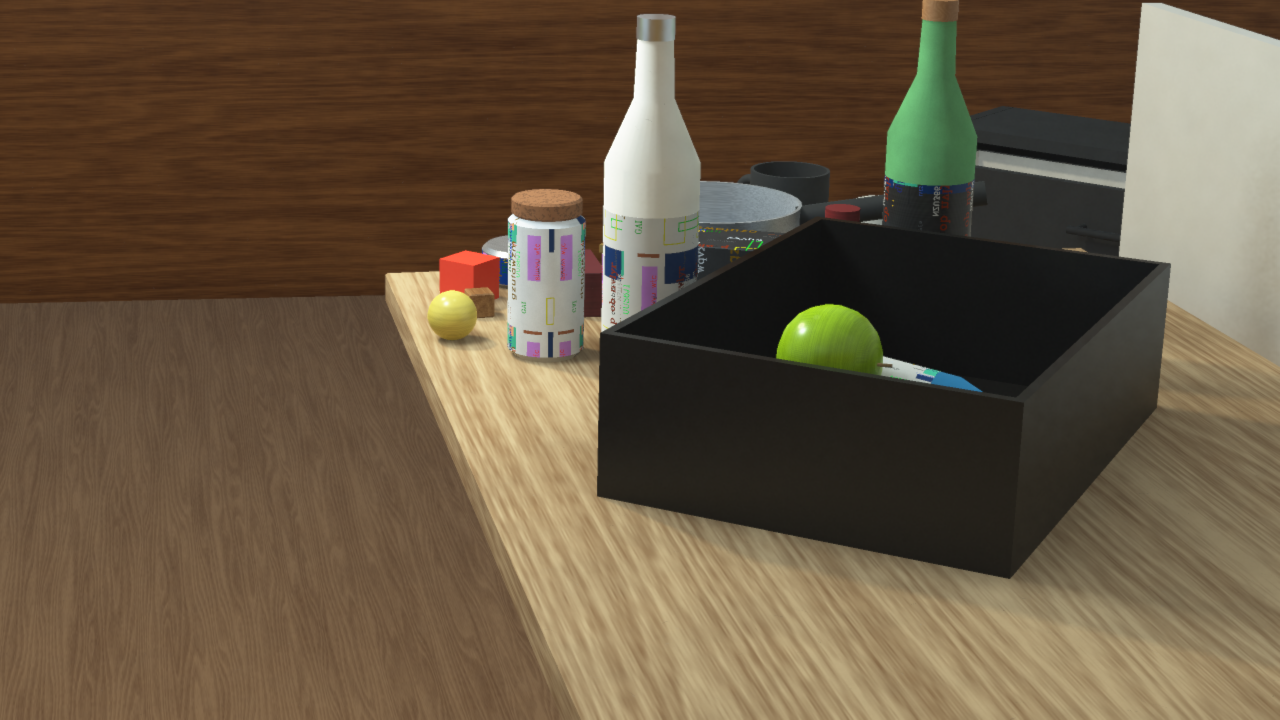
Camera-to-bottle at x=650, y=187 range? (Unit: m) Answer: 1.67 m
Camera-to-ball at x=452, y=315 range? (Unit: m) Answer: 1.84 m
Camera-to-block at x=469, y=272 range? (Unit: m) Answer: 1.96 m
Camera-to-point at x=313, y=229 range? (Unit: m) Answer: 4.71 m
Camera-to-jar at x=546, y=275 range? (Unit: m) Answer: 1.78 m
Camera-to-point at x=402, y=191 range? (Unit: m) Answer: 4.72 m
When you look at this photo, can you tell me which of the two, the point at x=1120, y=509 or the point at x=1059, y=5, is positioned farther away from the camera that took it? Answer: The point at x=1059, y=5
